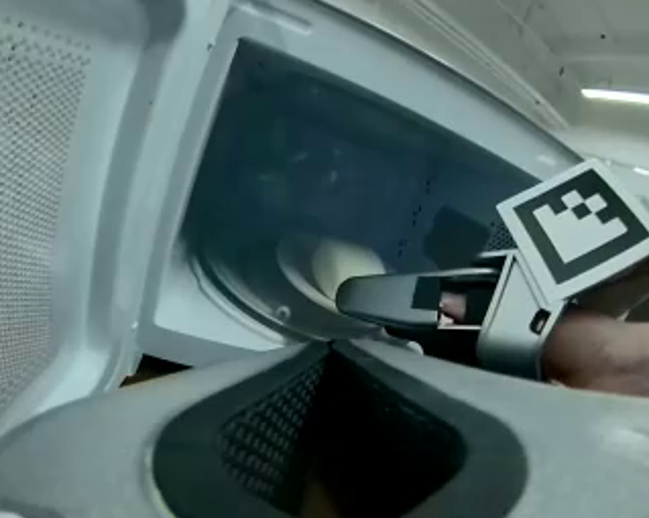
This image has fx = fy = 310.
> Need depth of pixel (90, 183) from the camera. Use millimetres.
It's roughly 90mm from the lens.
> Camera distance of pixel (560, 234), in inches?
4.9in from the camera.
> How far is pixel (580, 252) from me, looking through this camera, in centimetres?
About 11.6cm from the camera.
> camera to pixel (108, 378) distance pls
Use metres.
0.144m from the camera.
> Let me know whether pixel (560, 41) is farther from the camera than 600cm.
no
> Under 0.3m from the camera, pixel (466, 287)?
yes
